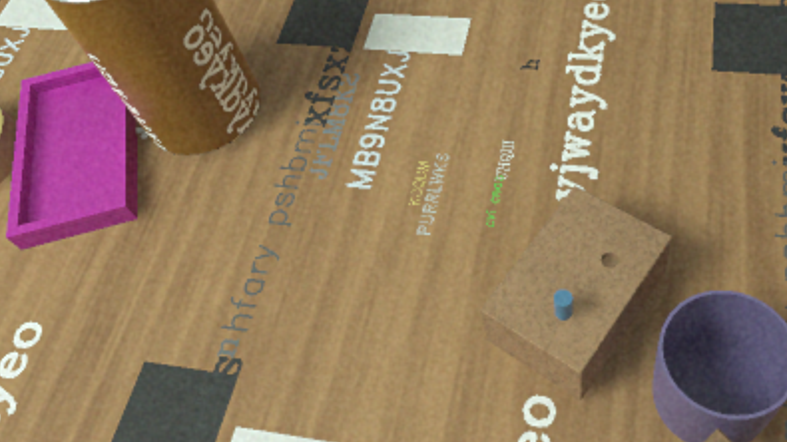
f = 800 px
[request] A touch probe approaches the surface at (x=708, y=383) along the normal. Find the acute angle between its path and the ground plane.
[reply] About 90°.
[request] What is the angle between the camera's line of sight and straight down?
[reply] About 33°.
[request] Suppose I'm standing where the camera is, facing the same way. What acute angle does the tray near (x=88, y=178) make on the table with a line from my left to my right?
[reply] About 79°.
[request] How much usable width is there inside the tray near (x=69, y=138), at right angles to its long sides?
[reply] About 0.05 m.
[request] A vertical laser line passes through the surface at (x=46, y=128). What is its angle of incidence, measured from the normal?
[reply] About 0°.
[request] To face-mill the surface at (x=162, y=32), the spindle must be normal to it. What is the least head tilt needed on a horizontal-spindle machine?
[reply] About 0°.
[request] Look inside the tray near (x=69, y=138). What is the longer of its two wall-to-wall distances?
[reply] About 0.10 m.
